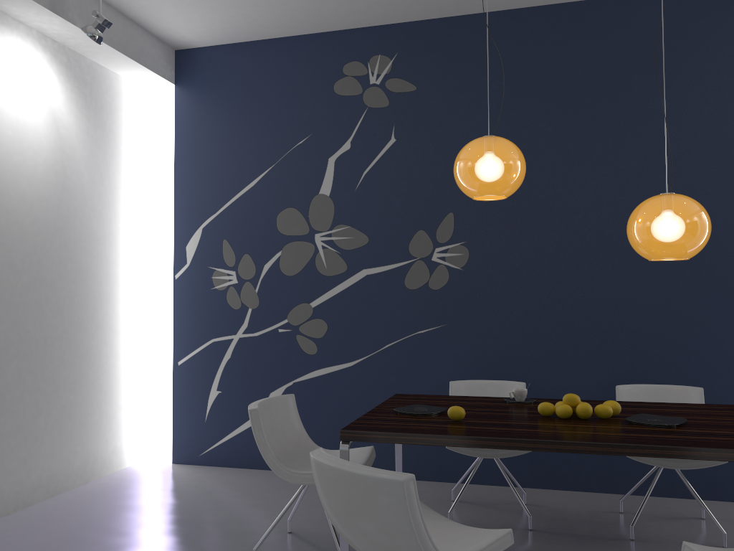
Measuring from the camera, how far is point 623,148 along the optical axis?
447 cm

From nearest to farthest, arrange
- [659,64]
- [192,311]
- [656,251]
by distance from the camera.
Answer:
[656,251], [659,64], [192,311]

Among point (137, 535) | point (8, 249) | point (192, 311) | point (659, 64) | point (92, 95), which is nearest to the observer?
point (137, 535)

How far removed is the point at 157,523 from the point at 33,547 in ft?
2.21

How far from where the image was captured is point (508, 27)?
471cm

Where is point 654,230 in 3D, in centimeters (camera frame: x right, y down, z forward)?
(129, -20, 285)

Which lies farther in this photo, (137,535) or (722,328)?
(722,328)

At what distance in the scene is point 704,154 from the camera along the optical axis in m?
4.33

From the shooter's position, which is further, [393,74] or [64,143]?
[393,74]

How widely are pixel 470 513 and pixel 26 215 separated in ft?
11.4

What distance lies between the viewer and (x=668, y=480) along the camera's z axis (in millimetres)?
4318

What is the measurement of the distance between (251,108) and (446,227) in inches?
74.9

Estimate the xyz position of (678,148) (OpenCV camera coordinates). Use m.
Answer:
(2.15, -0.88, 4.38)

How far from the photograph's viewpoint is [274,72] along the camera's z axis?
5.20 meters

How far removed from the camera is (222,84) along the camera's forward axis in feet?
17.4

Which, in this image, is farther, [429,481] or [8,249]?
[429,481]

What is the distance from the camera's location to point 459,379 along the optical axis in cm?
471

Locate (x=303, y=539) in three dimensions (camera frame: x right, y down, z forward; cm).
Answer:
(-36, 149, 360)

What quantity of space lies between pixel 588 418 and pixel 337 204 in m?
2.68

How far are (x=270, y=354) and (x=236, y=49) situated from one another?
2.54 metres

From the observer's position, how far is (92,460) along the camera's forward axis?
4.80 meters

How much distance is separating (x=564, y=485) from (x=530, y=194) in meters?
2.08

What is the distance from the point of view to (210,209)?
17.4 ft
